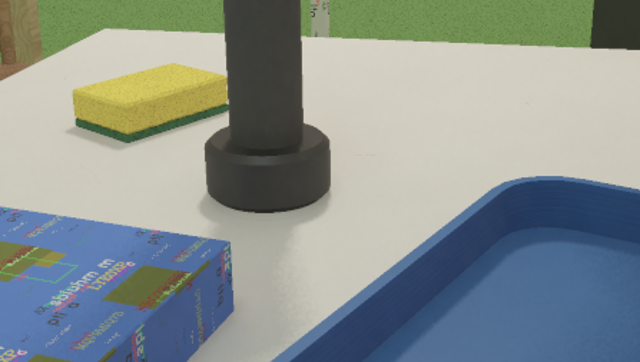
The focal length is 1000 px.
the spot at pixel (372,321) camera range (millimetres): 425
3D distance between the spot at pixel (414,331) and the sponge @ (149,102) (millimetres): 327
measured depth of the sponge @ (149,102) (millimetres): 703
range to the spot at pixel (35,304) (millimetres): 402
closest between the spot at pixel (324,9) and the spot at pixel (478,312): spot at pixel (478,312)
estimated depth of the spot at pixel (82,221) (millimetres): 480
